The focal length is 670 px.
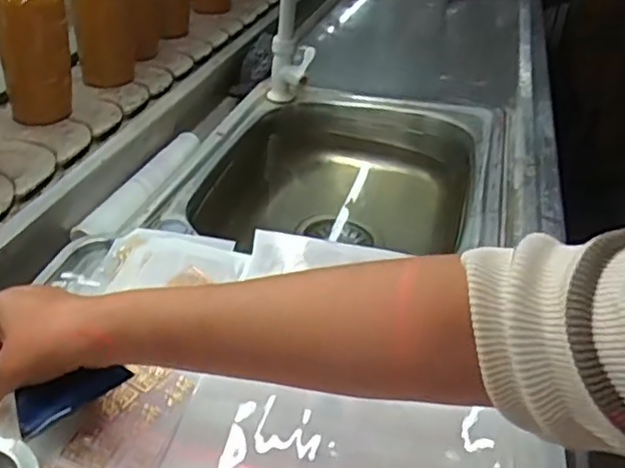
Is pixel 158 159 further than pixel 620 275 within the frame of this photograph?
Yes

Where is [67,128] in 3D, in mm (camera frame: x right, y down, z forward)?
(-308, -133, 800)

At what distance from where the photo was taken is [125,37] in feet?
3.087

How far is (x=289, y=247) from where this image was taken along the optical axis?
60.2 cm

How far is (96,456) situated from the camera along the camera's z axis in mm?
417

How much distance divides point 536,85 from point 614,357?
31.65 inches

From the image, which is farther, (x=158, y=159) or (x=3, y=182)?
(x=158, y=159)

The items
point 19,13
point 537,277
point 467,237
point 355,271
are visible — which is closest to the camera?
point 537,277

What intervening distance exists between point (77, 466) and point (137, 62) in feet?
2.397

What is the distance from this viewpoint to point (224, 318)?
375 millimetres

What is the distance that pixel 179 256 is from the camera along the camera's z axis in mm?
598

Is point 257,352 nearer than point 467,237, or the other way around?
point 257,352

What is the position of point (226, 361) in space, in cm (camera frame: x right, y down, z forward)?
(-5.0, 7.3, 38.3)

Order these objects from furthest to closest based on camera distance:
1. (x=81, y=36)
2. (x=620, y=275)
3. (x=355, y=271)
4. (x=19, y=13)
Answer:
1. (x=81, y=36)
2. (x=19, y=13)
3. (x=355, y=271)
4. (x=620, y=275)

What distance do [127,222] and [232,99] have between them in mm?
460

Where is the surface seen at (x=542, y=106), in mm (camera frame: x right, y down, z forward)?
(321, -182, 997)

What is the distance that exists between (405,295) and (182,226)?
1.218ft

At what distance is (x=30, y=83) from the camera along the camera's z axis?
31.53 inches

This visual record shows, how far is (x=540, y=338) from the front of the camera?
318 millimetres

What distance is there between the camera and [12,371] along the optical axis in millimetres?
400

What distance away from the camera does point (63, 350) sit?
385 mm

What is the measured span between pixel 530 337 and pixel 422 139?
2.263 ft

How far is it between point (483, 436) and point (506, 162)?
0.449m
